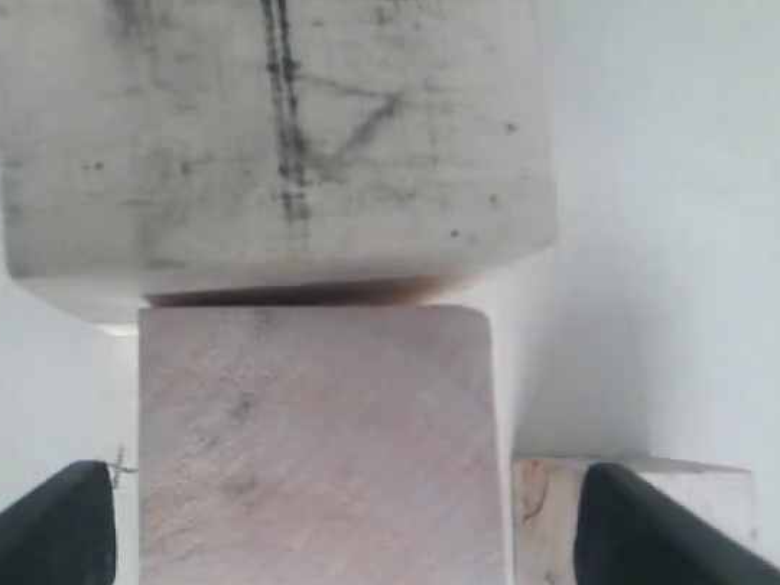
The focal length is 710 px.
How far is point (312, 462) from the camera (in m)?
0.109
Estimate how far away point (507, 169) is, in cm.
10.3
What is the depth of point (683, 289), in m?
0.196
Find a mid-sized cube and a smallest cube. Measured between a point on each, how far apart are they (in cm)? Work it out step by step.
Mid-sized cube: at (317, 494), depth ≈ 10.9 cm
Smallest cube: at (542, 553), depth ≈ 16.4 cm
Difference in the image plane ≈ 5.6 cm
Depth difference = 16.4 - 10.9 = 5.5 cm
Total distance = √(difference in the image plane² + depth difference²) = √(5.6² + 5.5²) = 7.8 cm
